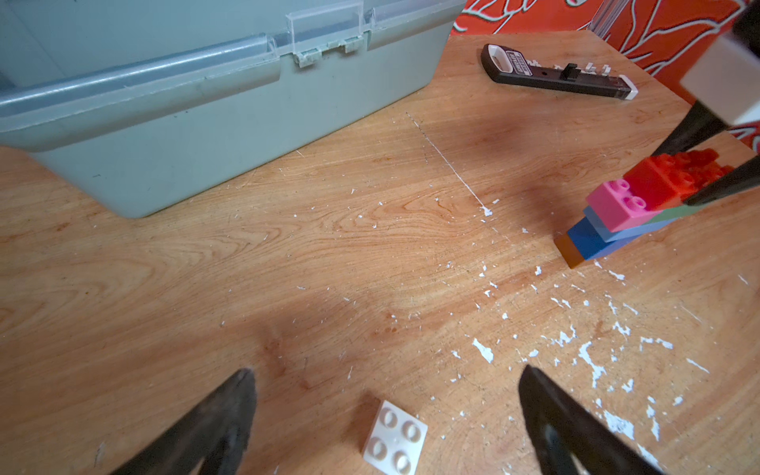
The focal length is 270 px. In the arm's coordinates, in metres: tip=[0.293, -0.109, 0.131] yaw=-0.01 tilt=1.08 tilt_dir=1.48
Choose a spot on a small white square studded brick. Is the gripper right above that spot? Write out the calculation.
Small white square studded brick: at (394, 444)
Going straight down, the gripper lands at: (363, 403)
Offset right in the image ≈ 0.018 m
Offset up in the image ≈ -0.021 m
Image right, in the arm's axes = (cos(yaw), sin(yaw)) = (cos(-0.01), sin(-0.01)) = (1.000, -0.010)
Image up, in the arm's axes = (-sin(yaw), cos(yaw)) = (0.010, 1.000)
Move = offset right × image right + offset up × image up = 0.018 × (1.000, -0.010) + (-0.021) × (0.010, 1.000) = (0.018, -0.021) m
New position = tip + move = (0.293, -0.109) + (0.018, -0.021) = (0.311, -0.130) m
Distance to move = √(0.018² + (-0.021)²) = 0.028 m
Lined up (within 0.02 m)? 0.028 ≥ 0.02, so no
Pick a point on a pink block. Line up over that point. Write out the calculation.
Pink block: at (621, 208)
Going straight down, the gripper lands at: (363, 403)
Offset right in the image ≈ 0.182 m
Offset up in the image ≈ 0.111 m
Image right, in the arm's axes = (cos(yaw), sin(yaw)) = (cos(-0.01), sin(-0.01)) = (1.000, -0.010)
Image up, in the arm's axes = (-sin(yaw), cos(yaw)) = (0.010, 1.000)
Move = offset right × image right + offset up × image up = 0.182 × (1.000, -0.010) + 0.111 × (0.010, 1.000) = (0.183, 0.109) m
New position = tip + move = (0.293, -0.109) + (0.183, 0.109) = (0.476, 0.000) m
Distance to move = √(0.183² + 0.109²) = 0.213 m
Lined up before moving (within 0.02 m)? 0.213 ≥ 0.02, so no
